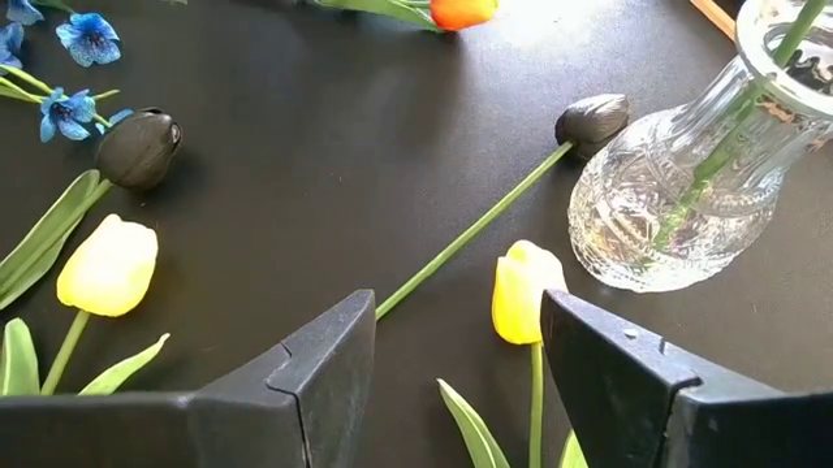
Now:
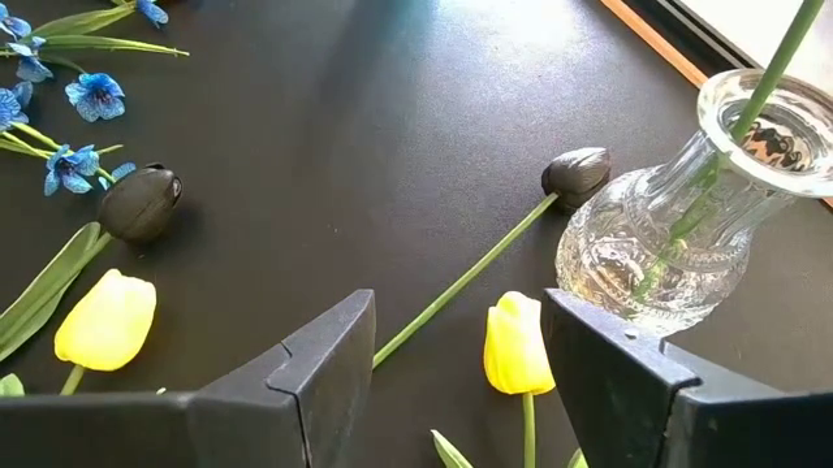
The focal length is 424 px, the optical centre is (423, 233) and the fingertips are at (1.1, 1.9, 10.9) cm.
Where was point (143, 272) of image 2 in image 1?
[144, 217]
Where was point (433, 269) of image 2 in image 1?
[440, 219]
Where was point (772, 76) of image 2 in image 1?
out of view
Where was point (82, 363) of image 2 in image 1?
[86, 308]
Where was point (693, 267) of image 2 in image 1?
[717, 211]
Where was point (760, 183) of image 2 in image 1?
[804, 111]
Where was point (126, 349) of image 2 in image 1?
[130, 295]
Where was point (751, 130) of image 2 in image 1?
[793, 57]
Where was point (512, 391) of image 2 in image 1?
[520, 342]
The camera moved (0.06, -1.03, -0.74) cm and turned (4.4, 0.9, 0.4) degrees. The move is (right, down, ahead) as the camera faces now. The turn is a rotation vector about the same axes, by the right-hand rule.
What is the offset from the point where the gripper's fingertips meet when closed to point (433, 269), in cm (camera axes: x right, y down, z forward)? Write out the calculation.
Match in image 1: (440, 219)
Lens distortion: small
Corrected for the turn = (440, 219) rotated by (-4.4, -0.9, -0.4) degrees = (433, 251)
Disparity in y = 251 − 269 = -18 px
Pixels from centre = 251 − 233 = 18 px
Depth = (focal length × move down − pixels from centre × move ahead) / disparity = (424 × (-1.03) − 18 × (-0.74)) / (-18) = (-436.72 − (-13.32)) / (-18) = -423.4 / (-18) = 23.5 cm
Right of the camera = (x − centre x) × depth / focal length = (433 − 423) × 23.5 / 424 = 0.6 cm
Down from the camera = (y − centre y) × depth / focal length = (269 − 233) × 23.5 / 424 = 2.0 cm
Offset = (right, down, depth) − fingertips = (0.6, 2.0, 23.5) − (1.1, 1.9, 10.9) = (-0.5, 0.1, 12.6) cm
Is that point where the fingertips would close? no
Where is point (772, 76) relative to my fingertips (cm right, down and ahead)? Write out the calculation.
Match in image 1: out of view, so can't triangulate
Estimated depth ≈ 12.0 cm
Right of the camera = (x − centre x) × depth / focal length = (772 − 423) × 12.0 / 424 = 9.9 cm
Down from the camera = (y − centre y) × depth / focal length = (76 − 233) × 12.0 / 424 = -4.4 cm
Offset = (right, down, depth) − fingertips = (9.9, -4.4, 12.0) − (1.1, 1.9, 10.9) = (8.8, -6.3, 1.1) cm
Is that point where the fingertips would close? no
